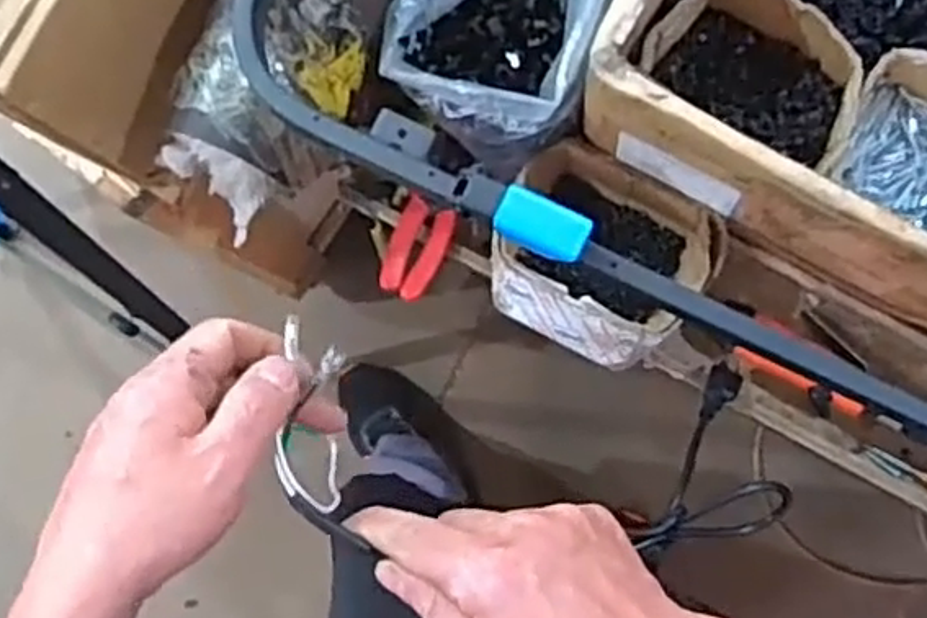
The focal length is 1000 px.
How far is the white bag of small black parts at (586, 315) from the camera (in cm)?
82.0
